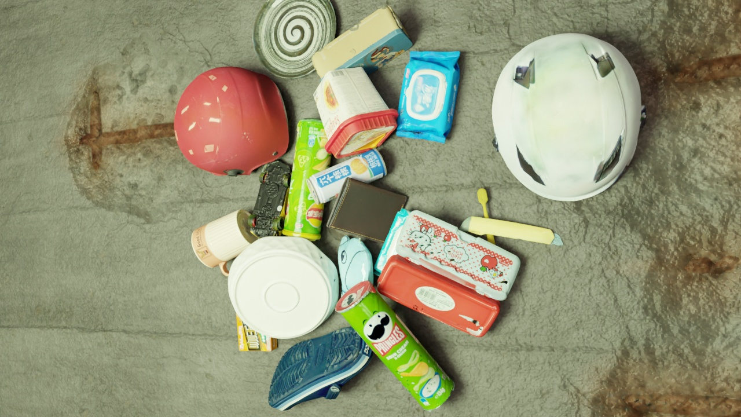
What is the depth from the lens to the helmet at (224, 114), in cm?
99.9
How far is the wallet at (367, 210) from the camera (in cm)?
92.6
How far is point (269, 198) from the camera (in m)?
0.996
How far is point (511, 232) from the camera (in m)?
0.862
